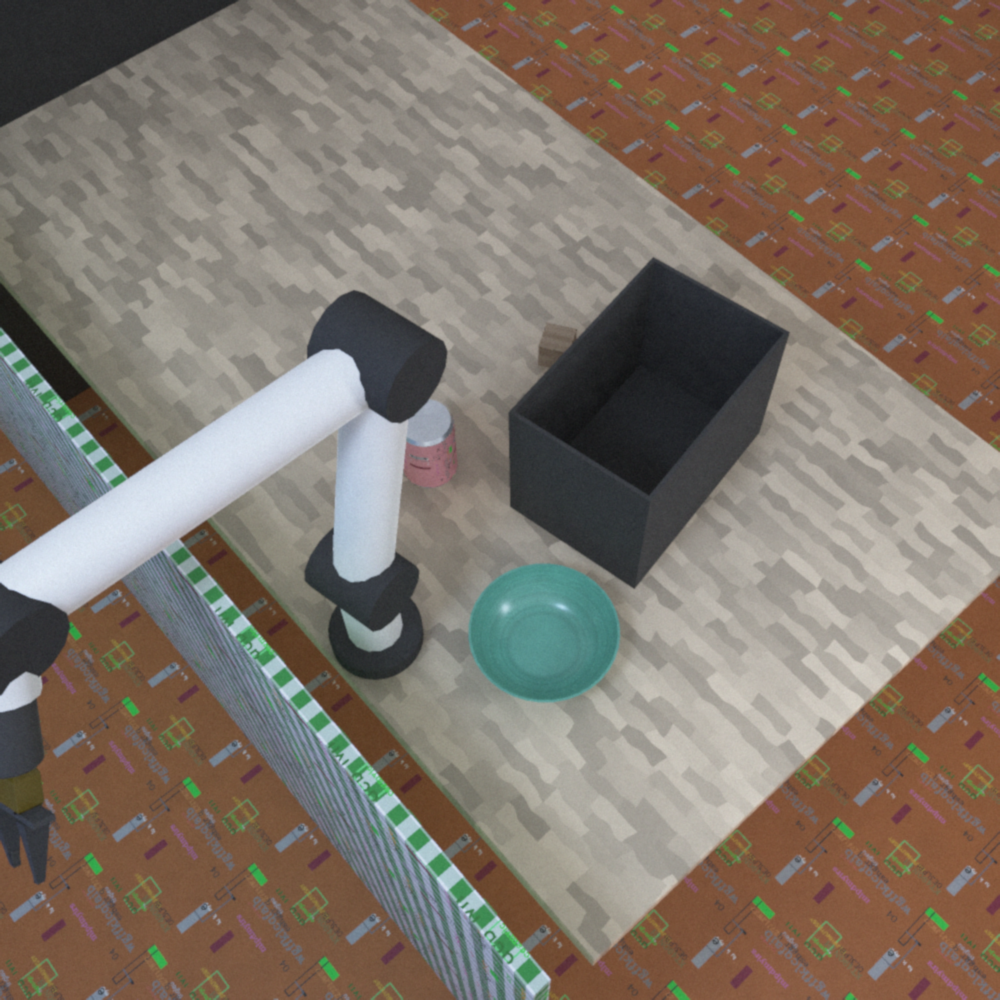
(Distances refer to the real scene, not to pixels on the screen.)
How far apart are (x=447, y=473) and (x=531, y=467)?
16.4 cm

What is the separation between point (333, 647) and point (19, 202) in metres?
0.95

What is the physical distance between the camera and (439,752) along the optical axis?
4.688ft

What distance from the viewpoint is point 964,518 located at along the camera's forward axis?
1579 mm

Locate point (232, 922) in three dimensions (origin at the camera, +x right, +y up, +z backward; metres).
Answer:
(-0.438, -0.692, -1.974)

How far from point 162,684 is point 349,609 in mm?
992

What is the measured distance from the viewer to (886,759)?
6.874ft

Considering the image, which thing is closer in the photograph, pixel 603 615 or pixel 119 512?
pixel 119 512

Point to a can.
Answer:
(431, 446)

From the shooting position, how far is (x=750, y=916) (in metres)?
1.97

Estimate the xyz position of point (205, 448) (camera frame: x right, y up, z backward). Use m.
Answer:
(-0.254, 0.044, -1.040)

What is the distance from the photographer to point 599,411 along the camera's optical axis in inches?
65.78

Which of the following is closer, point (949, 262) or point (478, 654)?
point (478, 654)

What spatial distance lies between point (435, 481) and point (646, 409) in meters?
0.31

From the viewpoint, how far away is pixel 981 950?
76.11 inches

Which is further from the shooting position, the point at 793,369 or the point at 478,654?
the point at 793,369

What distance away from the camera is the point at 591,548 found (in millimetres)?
1529

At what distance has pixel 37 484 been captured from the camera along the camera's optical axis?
2.41 m
